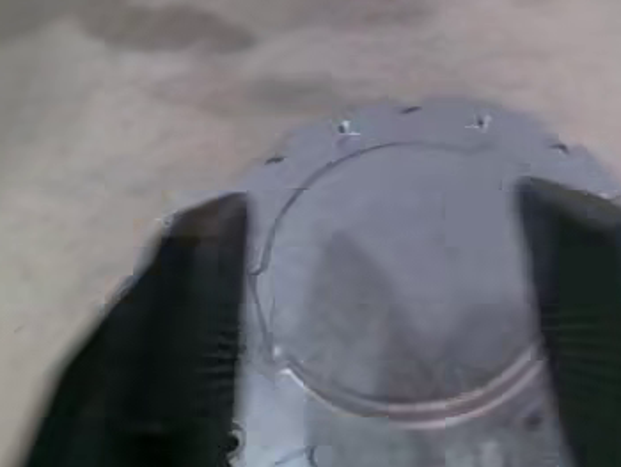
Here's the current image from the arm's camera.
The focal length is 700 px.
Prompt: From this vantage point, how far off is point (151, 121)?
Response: approximately 221 millimeters

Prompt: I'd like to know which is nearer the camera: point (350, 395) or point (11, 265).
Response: point (350, 395)

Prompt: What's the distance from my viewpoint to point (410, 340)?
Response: approximately 123 millimeters

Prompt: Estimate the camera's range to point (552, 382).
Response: approximately 97 millimeters

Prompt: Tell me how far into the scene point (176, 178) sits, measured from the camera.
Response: approximately 204 millimeters

